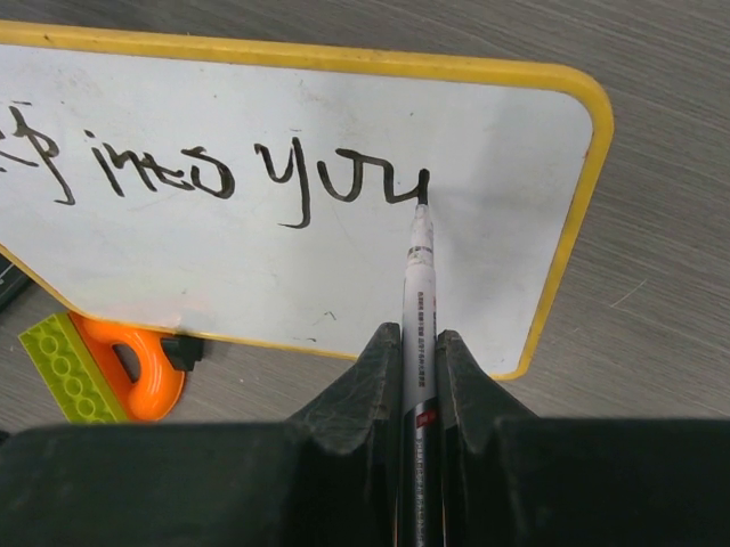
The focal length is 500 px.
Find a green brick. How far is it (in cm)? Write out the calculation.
Location: (51, 342)
Edges: (50, 390), (95, 364)
Size in pixels = √((95 - 50)² + (390 - 364)²) = 52 px
Real size ≈ 3.6 cm
Depth = focal length · real size / size in pixels = 500 · 3.6 / 52 = 34.6 cm
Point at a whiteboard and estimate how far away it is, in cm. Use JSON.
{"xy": [189, 187], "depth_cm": 20.1}
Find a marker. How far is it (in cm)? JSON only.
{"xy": [421, 500], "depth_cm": 9.7}
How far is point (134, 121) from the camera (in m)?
0.174
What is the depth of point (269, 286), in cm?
25.7
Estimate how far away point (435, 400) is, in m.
0.115
